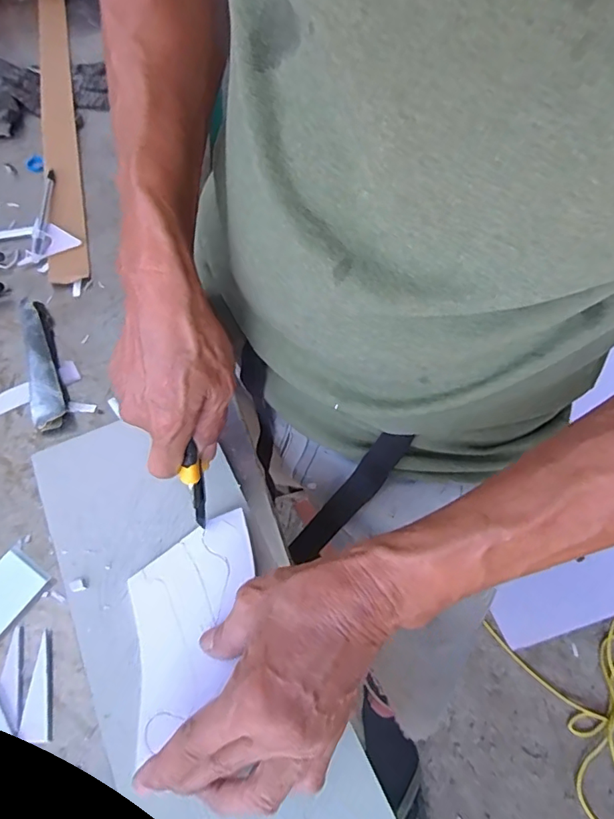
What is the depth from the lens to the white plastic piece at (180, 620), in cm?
34.1
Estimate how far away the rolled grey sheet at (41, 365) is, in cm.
44.6
